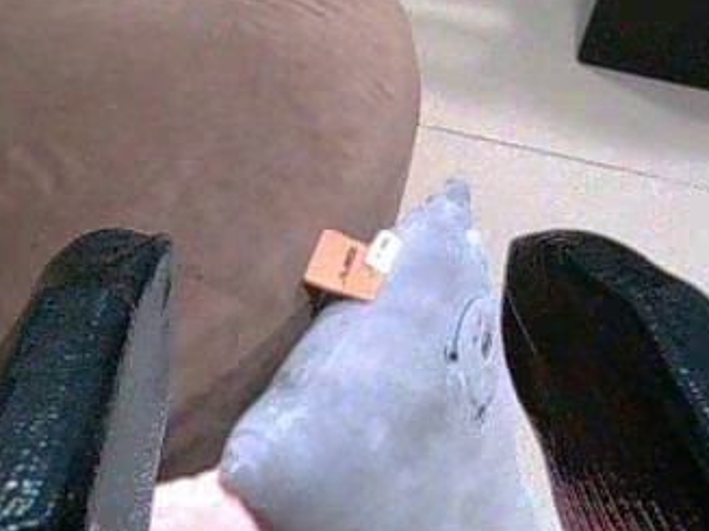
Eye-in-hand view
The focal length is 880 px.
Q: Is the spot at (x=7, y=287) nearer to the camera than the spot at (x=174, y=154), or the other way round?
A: Should be the spot at (x=7, y=287).
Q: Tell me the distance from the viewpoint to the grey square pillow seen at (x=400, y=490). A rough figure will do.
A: I'd estimate 54 centimetres.
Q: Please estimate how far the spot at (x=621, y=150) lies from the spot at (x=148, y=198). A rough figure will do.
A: Close to 83 centimetres.
